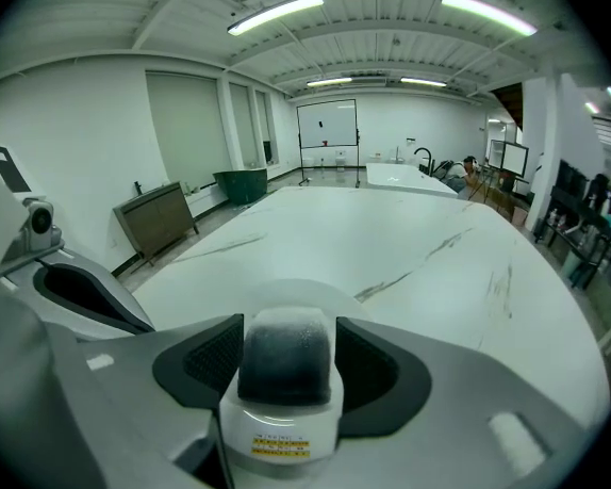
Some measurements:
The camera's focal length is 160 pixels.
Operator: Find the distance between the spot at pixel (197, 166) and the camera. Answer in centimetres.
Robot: 242.2 cm
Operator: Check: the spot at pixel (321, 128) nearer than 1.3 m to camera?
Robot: no
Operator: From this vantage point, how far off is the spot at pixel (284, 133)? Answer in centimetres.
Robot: 444.2 cm
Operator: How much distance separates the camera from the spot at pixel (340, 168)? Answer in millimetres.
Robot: 4820 mm
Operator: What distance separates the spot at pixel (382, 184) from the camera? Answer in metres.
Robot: 1.232 m
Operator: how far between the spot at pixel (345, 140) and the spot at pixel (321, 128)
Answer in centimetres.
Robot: 54.4 cm
